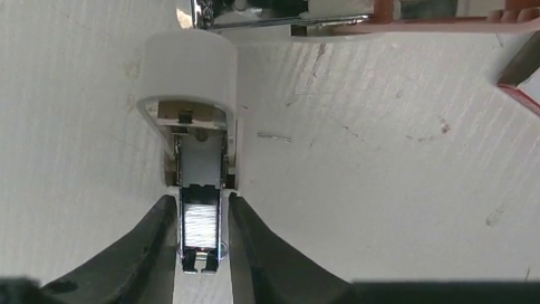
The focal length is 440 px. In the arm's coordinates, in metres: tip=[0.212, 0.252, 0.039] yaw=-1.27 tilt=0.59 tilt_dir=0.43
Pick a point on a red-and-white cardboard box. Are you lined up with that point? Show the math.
Red-and-white cardboard box: at (531, 78)
Spot straight below the gripper: (202, 206)
Offset right in the picture ≈ 0.103 m
Offset up in the picture ≈ 0.045 m
Picture right, in the arm's axes = (cos(yaw), sin(yaw)) = (cos(-1.27), sin(-1.27)) = (0.296, -0.955)
Picture up, in the arm's axes = (-sin(yaw), cos(yaw)) = (0.955, 0.296)
Move = offset right · picture right + offset up · picture up = 0.103 · (0.296, -0.955) + 0.045 · (0.955, 0.296) = (0.073, -0.085) m
Target = tip + move = (0.212, 0.252) + (0.073, -0.085) = (0.285, 0.167) m
Length of the move = √(0.073² + (-0.085)²) = 0.112 m
Lined up (within 0.02 m)? 0.112 ≥ 0.02, so no
